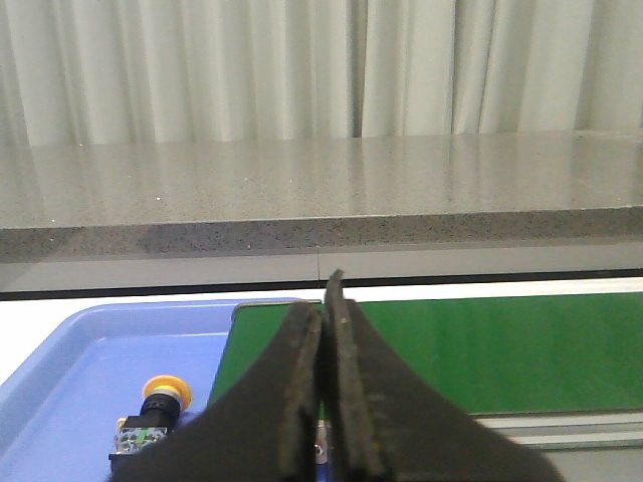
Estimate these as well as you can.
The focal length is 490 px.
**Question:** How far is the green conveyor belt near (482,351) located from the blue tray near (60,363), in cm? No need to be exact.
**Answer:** approx 38 centimetres

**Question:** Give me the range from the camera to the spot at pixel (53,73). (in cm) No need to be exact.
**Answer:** 114 centimetres or so.

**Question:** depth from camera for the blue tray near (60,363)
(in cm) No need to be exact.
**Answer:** Approximately 46 centimetres.

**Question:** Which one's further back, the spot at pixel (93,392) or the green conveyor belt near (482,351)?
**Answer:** The spot at pixel (93,392), by depth.

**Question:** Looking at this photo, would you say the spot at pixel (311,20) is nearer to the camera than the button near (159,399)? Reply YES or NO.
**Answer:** NO

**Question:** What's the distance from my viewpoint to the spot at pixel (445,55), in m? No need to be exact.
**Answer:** About 1.11 metres from the camera.

